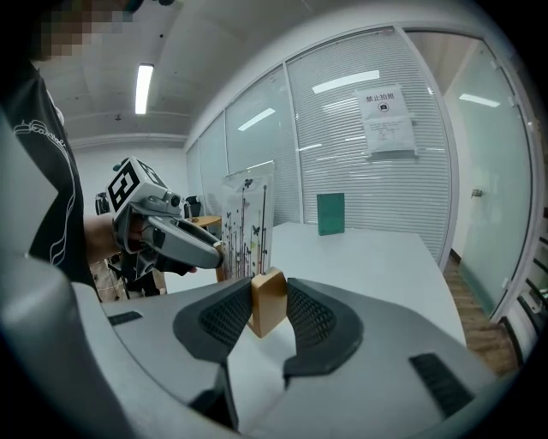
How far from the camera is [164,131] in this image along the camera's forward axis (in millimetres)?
2481

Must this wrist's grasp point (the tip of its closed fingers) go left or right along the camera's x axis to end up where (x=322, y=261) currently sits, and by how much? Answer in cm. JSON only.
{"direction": "right", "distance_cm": 21.5}

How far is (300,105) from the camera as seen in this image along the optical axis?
914 mm

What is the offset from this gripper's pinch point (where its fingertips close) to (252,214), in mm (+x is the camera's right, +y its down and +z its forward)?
(-10, -54, 7)

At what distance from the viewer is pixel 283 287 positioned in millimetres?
112

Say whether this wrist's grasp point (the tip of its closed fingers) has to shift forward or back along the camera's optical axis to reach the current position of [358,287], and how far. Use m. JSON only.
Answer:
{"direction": "forward", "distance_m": 0.211}

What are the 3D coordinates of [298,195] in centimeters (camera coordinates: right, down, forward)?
(23.4, -18.1, 112.3)

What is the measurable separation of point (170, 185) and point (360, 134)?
402.8 cm

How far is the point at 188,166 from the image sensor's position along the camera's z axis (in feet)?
9.817

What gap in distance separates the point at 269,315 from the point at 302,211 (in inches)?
41.28

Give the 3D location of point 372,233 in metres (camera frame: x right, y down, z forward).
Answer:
(0.621, 0.112, 0.675)

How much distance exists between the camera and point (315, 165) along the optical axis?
0.968 m

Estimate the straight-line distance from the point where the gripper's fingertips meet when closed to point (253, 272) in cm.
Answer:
1.2

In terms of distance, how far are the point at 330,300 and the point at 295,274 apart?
413 millimetres

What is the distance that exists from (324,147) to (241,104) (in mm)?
1324

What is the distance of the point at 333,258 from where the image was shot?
50.6 cm

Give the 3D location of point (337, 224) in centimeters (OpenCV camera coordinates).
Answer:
(41.7, 5.5, 76.7)

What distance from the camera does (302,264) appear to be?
1.652 feet

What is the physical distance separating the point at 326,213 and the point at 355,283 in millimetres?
485

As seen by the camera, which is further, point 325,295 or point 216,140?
point 216,140

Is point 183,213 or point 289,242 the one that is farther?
point 183,213

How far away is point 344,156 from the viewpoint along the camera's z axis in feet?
2.656

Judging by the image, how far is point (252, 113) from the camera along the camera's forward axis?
128.2 cm

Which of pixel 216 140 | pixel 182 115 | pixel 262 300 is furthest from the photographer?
pixel 182 115

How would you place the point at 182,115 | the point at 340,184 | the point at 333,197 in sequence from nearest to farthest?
1. the point at 333,197
2. the point at 340,184
3. the point at 182,115

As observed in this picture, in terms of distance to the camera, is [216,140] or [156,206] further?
[216,140]

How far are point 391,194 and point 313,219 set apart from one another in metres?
0.613
